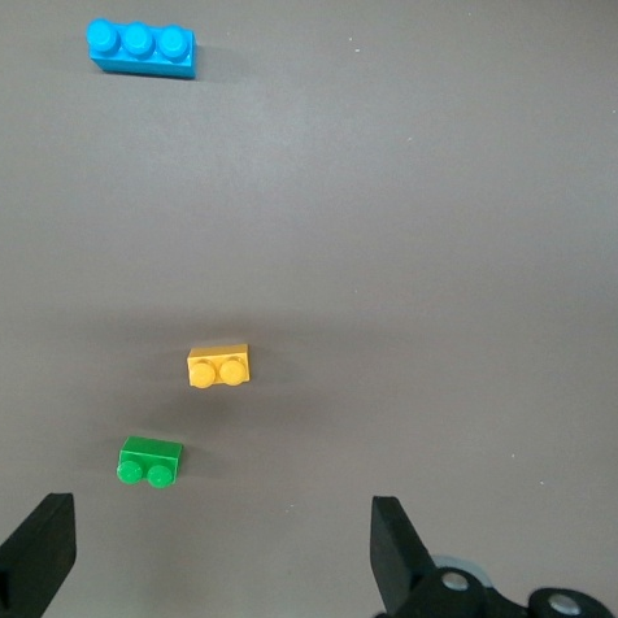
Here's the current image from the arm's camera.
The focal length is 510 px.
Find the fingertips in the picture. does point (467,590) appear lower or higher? Lower.
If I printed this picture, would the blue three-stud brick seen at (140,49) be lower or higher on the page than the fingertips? Higher.
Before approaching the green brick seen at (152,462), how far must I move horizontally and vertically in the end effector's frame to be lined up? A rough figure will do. 10 cm to the left, then 12 cm down.
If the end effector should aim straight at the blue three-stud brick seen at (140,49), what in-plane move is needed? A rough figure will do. 9 cm to the left, then 28 cm up.
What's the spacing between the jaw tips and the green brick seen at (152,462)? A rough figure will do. 39 cm.
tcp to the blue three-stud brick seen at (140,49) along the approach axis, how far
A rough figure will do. 31 cm.
